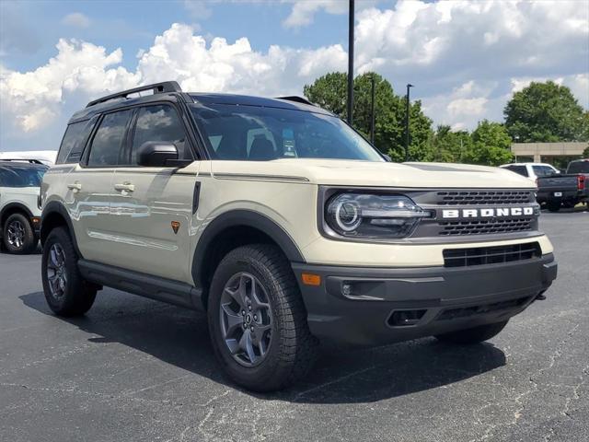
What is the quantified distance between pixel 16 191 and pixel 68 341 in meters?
7.54

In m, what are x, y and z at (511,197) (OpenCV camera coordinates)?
(1.33, -0.14, 4.00)

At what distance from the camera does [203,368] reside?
442cm

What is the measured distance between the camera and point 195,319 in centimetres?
600

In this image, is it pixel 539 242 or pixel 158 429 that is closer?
pixel 158 429

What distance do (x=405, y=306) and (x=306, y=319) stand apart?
0.55 meters

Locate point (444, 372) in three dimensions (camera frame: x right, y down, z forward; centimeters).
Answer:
(98, 99, 424)

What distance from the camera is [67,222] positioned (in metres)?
5.94

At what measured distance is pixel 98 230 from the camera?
17.8 ft

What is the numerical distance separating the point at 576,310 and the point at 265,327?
3.63 meters

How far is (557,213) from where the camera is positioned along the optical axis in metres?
22.7

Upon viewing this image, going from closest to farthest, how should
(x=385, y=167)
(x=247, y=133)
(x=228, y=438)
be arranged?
(x=228, y=438)
(x=385, y=167)
(x=247, y=133)

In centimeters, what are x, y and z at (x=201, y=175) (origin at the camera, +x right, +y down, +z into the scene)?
(-62, -30, 428)

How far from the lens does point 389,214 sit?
11.2ft

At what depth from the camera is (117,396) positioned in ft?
12.7

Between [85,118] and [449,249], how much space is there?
408 centimetres

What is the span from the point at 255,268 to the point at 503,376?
1.77 metres

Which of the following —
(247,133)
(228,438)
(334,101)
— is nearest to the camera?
(228,438)

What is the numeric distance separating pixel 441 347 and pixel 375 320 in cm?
165

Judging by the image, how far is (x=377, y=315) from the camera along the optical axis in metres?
3.38

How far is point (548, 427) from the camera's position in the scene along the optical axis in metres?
3.30

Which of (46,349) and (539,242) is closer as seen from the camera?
(539,242)
